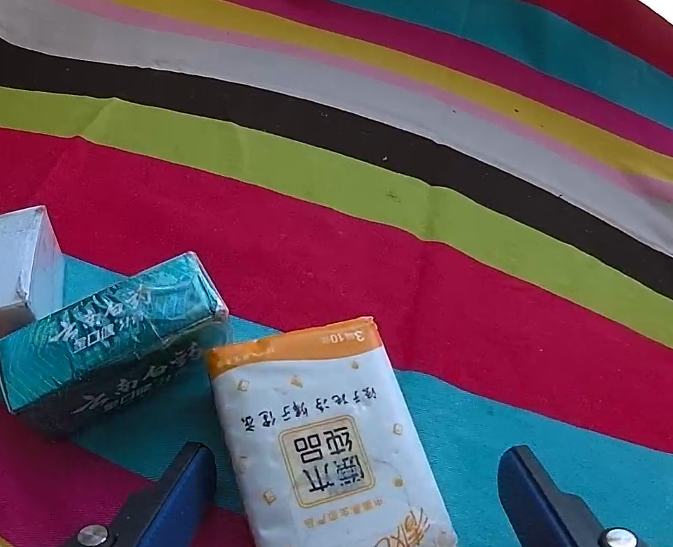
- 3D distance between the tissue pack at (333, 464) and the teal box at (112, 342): 67 millimeters.
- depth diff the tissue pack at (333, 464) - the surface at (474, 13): -228 millimeters.
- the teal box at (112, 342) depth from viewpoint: 104 millimeters.
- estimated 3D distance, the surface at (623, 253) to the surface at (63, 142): 334 millimeters.
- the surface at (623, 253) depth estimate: 228 millimeters.
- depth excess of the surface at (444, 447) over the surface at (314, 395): 27 millimeters.
